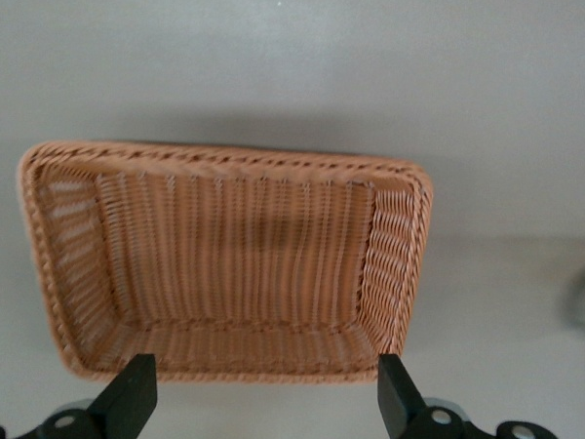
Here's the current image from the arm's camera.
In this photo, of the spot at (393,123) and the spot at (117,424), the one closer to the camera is the spot at (117,424).
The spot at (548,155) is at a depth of 382 mm.
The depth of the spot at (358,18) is 323 mm.
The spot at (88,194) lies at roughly 356 mm from the camera.
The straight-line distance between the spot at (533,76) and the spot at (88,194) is 434 mm.
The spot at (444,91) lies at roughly 351 mm from the camera.
